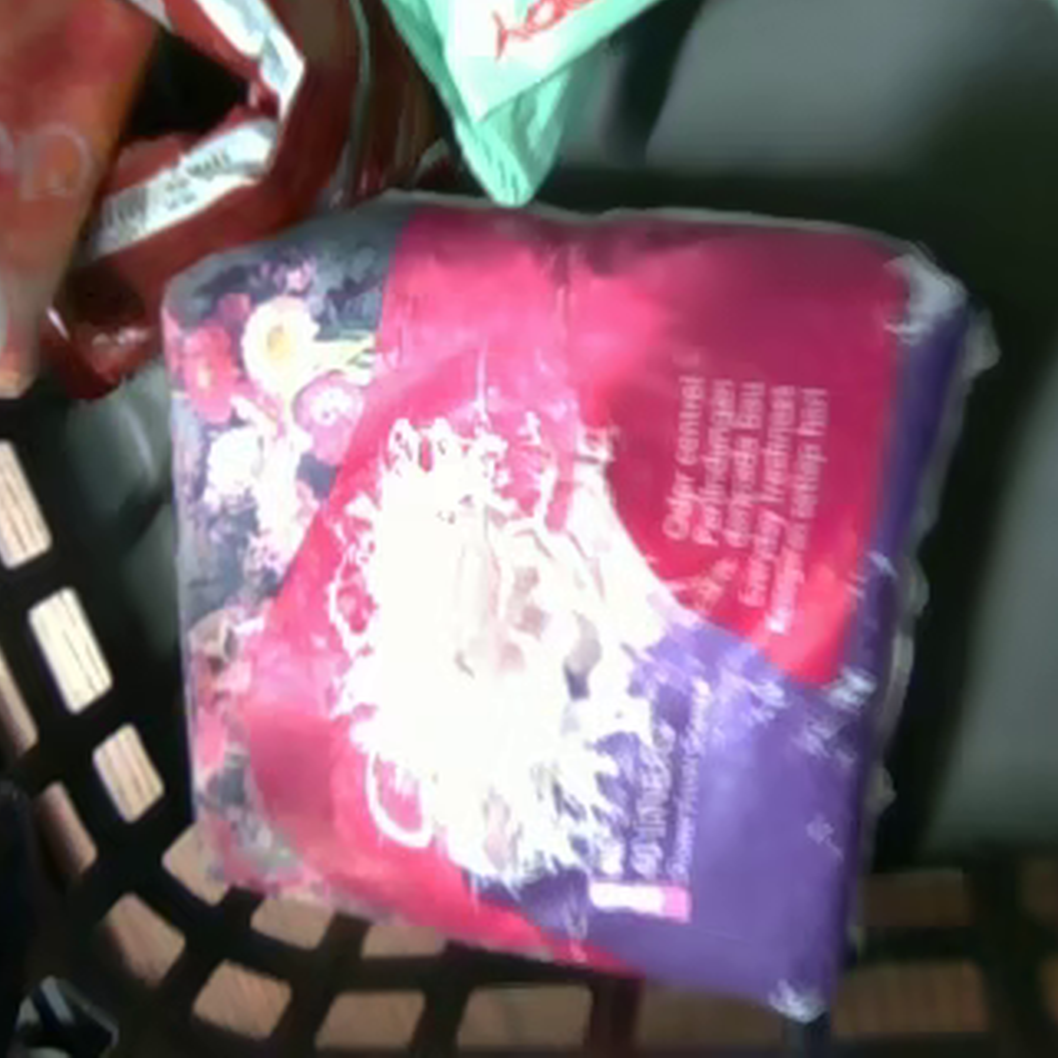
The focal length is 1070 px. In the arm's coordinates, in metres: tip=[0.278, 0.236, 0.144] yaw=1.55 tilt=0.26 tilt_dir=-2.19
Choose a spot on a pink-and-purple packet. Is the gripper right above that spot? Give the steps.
Pink-and-purple packet: at (565, 433)
Going straight down, the gripper lands at: (636, 566)
Error right in the image ≈ -0.011 m
Error up in the image ≈ 0.019 m
Image right, in the arm's axes = (cos(yaw), sin(yaw)) = (cos(1.55), sin(1.55)) = (0.021, 1.000)
Image up, in the arm's axes = (-sin(yaw), cos(yaw)) = (-1.000, 0.021)
Move = error right · image right + error up · image up = -0.011 · (0.021, 1.000) + 0.019 · (-1.000, 0.021) = (-0.019, -0.011) m
Target = tip + move = (0.278, 0.236) + (-0.019, -0.011) = (0.259, 0.225) m
Distance to move = √((-0.019)² + (-0.011)²) = 0.022 m
Lined up (within 0.02 m)? 0.022 ≥ 0.02, so no
